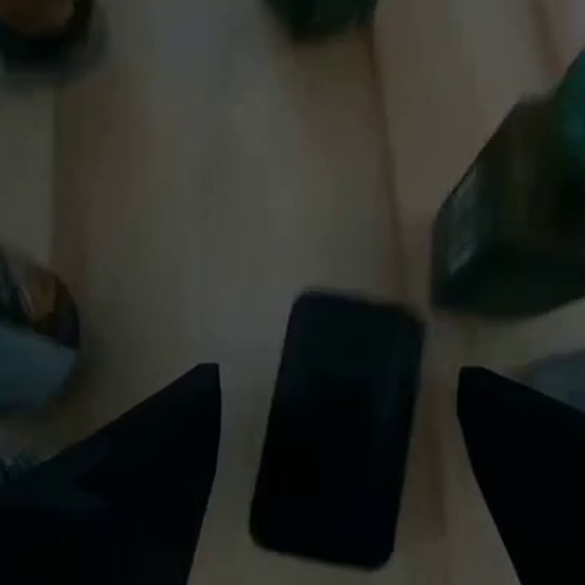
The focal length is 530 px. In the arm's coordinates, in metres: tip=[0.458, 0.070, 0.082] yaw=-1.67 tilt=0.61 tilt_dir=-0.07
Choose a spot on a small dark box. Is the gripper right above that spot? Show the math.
Small dark box: pixel (338, 421)
Going straight down, the gripper lands at: (346, 386)
Gap right in the picture: about -0.002 m
Gap up in the picture: about -0.007 m
Picture right, in the arm's axes = (cos(yaw), sin(yaw)) = (cos(-1.67), sin(-1.67)) = (-0.099, -0.995)
Picture up, in the arm's axes = (-sin(yaw), cos(yaw)) = (0.995, -0.099)
Move = gap right * picture right + gap up * picture up = -0.002 * (-0.099, -0.995) + (-0.007) * (0.995, -0.099) = (-0.007, 0.003) m
New position = tip + move = (0.458, 0.070) + (-0.007, 0.003) = (0.451, 0.073) m
Length of the move = sqrt((-0.007)^2 + 0.003^2) = 0.008 m
Lined up (within 0.02 m)? 0.008 < 0.02, so yes
